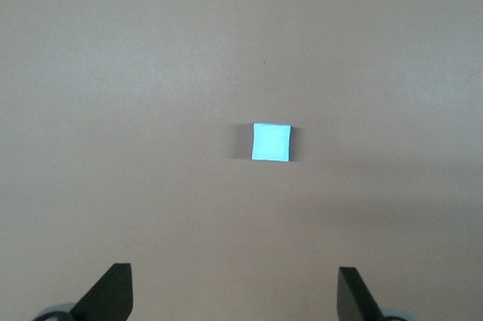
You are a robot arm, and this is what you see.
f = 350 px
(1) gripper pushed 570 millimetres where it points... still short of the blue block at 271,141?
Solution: Nope.
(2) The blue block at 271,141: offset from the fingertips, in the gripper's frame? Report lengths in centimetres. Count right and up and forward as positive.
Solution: (3.2, 4.8, 41.5)
